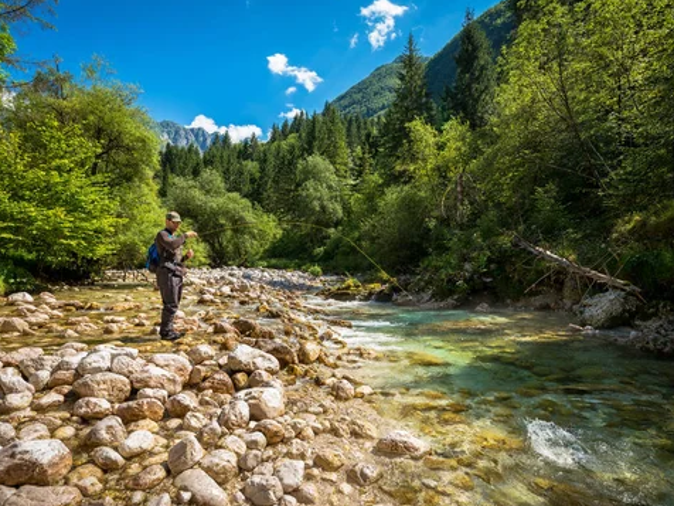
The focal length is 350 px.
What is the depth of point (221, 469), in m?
2.60
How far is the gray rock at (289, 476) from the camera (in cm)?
266.8
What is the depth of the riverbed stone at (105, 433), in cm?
290.0
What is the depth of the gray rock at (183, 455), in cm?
263.9
